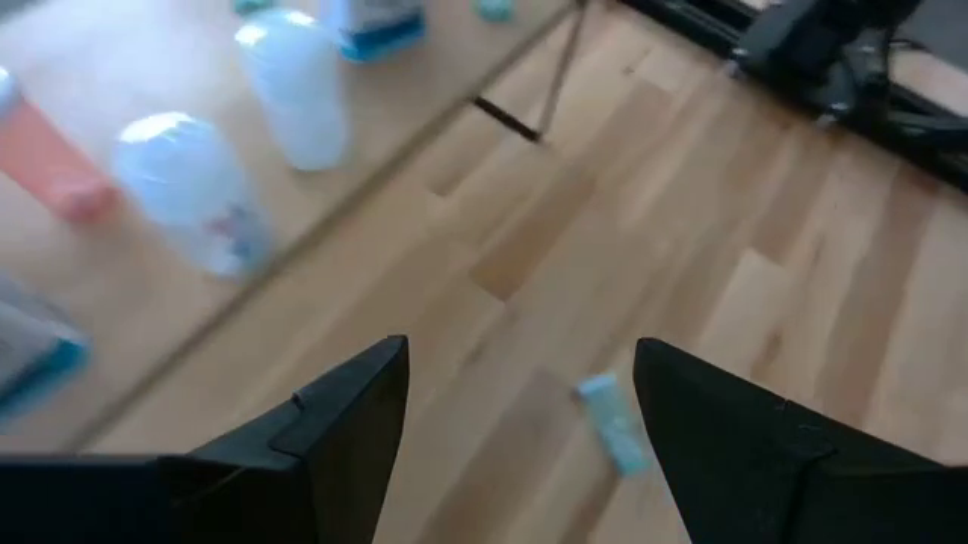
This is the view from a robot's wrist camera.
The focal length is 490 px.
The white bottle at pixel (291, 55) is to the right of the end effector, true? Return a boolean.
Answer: False
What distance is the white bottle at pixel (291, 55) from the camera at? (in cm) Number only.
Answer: 17.6
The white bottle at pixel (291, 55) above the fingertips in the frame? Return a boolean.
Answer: True
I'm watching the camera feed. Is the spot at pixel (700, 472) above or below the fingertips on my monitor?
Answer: Below
